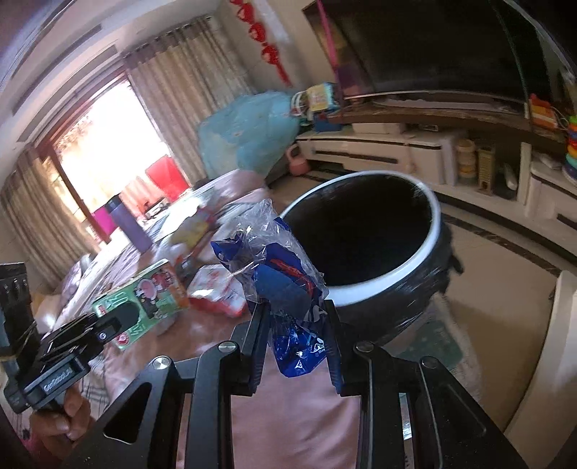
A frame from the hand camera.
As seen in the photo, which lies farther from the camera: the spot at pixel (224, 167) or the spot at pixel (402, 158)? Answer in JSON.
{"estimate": "spot at pixel (224, 167)"}

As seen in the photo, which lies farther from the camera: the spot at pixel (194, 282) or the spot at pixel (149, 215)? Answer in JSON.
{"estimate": "spot at pixel (149, 215)"}

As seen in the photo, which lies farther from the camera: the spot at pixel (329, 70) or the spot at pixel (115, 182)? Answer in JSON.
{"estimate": "spot at pixel (115, 182)"}

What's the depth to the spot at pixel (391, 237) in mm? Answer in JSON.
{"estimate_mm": 287}

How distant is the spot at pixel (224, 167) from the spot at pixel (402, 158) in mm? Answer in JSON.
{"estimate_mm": 1498}

